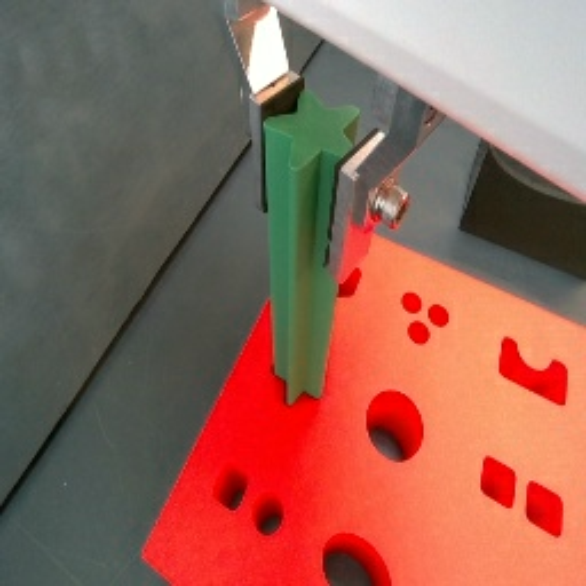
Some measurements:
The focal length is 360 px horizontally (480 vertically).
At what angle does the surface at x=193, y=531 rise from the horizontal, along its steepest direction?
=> Approximately 1°
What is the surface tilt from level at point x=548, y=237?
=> Approximately 90°
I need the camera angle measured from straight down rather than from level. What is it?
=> Approximately 37°
